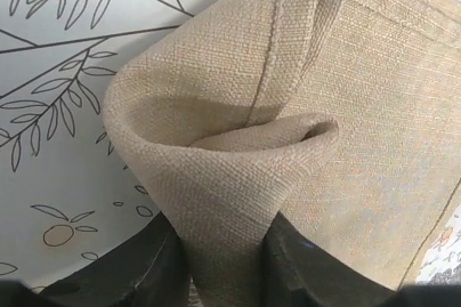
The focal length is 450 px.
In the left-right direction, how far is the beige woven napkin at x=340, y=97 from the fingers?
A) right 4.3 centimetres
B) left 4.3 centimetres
A
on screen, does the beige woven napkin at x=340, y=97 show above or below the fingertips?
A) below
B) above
B
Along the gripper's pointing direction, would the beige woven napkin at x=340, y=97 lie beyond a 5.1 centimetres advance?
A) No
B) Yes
A
